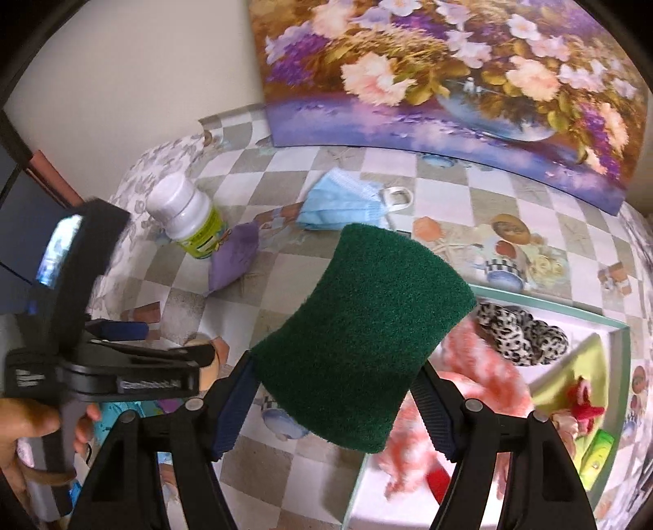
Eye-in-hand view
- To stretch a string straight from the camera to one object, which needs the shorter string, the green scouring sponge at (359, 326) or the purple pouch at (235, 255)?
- The green scouring sponge.
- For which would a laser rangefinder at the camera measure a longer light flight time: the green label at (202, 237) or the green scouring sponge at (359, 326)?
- The green label.
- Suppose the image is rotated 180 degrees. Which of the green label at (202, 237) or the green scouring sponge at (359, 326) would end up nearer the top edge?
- The green scouring sponge.
